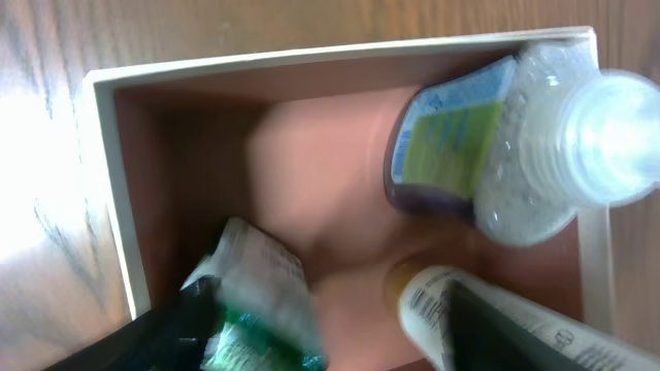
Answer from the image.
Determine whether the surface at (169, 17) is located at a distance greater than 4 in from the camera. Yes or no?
yes
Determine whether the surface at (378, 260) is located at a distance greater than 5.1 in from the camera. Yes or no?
yes
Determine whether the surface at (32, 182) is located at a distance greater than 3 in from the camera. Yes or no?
yes
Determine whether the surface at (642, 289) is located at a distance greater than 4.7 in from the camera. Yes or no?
yes
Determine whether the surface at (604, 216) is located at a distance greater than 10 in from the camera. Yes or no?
no
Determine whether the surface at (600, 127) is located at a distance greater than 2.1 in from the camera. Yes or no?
yes
